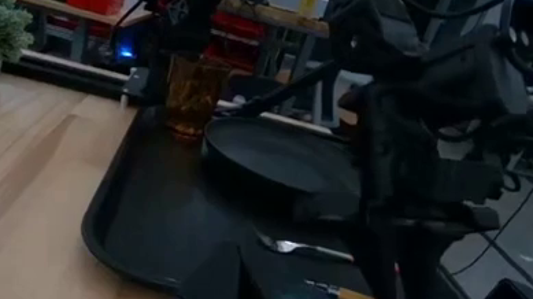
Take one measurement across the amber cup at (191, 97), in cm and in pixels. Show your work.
Physical size: about 7.5 cm
Opposite edges: (168, 94), (217, 102)
Size in pixels = sqrt((217 - 168)^2 + (102 - 94)^2) = 50 px
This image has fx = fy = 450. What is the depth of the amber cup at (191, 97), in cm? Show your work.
Distance from the camera = focal length * physical size / size in pixels = 450 * 7.5 / 50 = 67.5 cm
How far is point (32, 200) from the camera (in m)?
0.41
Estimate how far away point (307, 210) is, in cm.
37.4
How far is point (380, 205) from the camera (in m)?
0.37
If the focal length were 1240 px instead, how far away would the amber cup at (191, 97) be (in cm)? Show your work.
Distance from the camera = focal length * physical size / size in pixels = 1240 * 7.5 / 50 = 186.0 cm
